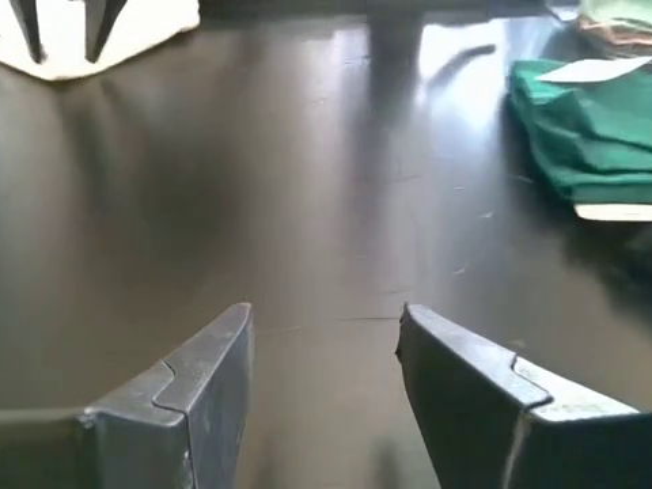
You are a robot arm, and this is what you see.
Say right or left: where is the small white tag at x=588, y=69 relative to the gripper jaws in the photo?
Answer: Right
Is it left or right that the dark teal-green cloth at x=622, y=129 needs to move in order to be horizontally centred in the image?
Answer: Left
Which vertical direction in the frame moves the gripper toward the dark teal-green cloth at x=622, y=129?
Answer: Up
